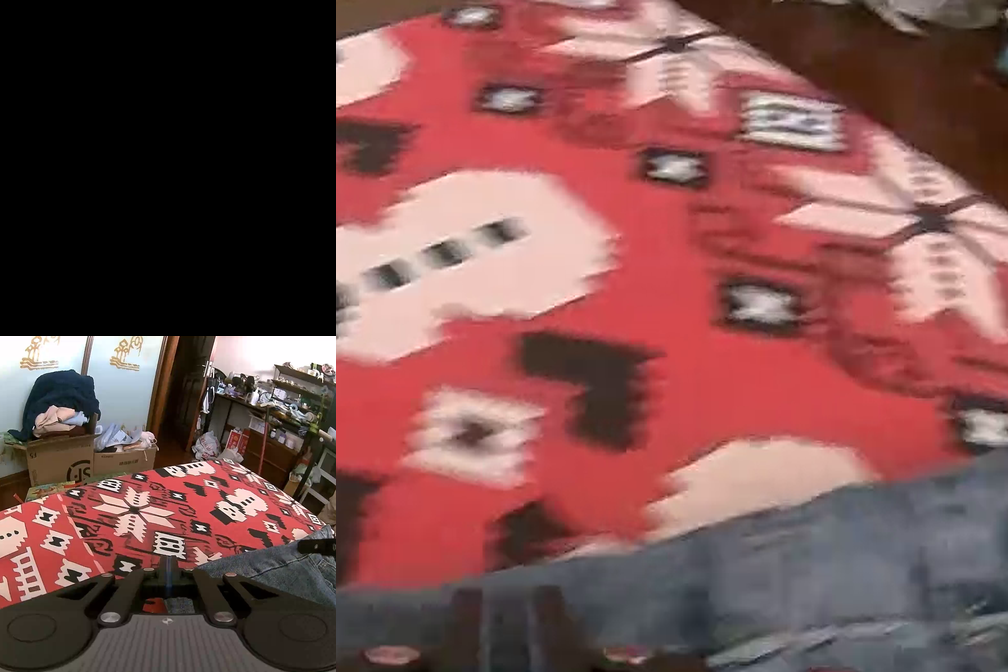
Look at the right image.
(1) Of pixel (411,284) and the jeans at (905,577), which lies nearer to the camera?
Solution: The jeans at (905,577) is closer.
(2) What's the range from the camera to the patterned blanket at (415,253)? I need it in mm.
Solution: About 259 mm from the camera.
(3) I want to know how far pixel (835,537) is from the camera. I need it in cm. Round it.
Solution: That's 18 cm.
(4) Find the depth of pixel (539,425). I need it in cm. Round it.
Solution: Close to 22 cm.
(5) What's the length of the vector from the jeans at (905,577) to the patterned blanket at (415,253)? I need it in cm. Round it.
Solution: Around 16 cm, point to point.
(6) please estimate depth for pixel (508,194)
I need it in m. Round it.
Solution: Roughly 0.28 m from the viewpoint.
